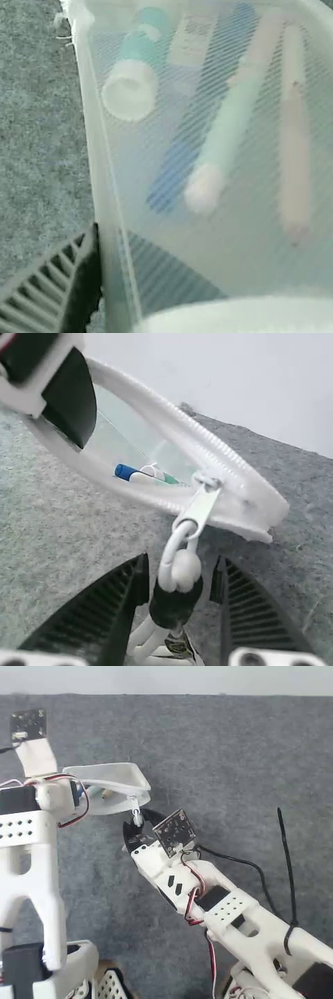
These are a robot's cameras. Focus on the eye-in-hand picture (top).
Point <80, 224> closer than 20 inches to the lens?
Yep

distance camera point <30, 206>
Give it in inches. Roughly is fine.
9 inches

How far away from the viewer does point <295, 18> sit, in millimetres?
258 millimetres

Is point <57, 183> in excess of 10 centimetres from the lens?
Yep

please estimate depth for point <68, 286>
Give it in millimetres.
103 millimetres

